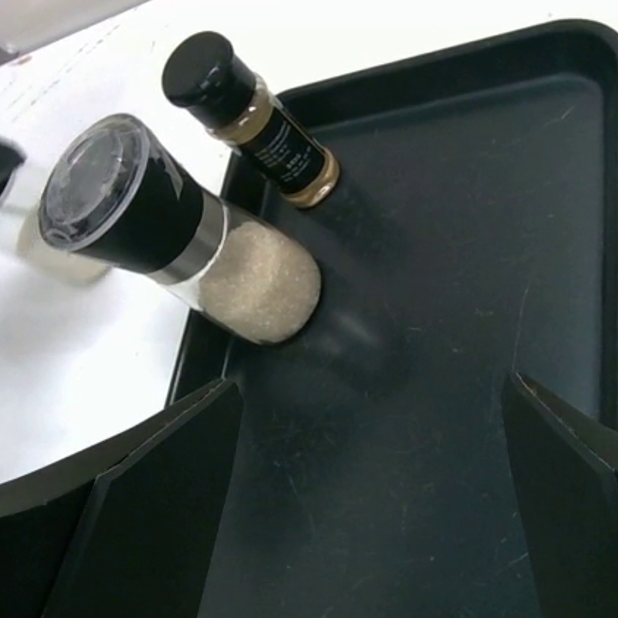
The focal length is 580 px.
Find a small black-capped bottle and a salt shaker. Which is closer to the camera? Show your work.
Small black-capped bottle: at (205, 79), depth ~ 26.8 cm
Salt shaker: at (120, 207), depth ~ 21.9 cm
Comparison: 21.9 < 26.8
Closer to the camera: salt shaker
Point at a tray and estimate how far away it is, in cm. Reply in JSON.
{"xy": [472, 236], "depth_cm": 29.6}
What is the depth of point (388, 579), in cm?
25.3
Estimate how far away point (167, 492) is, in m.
0.101
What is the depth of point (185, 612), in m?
0.108
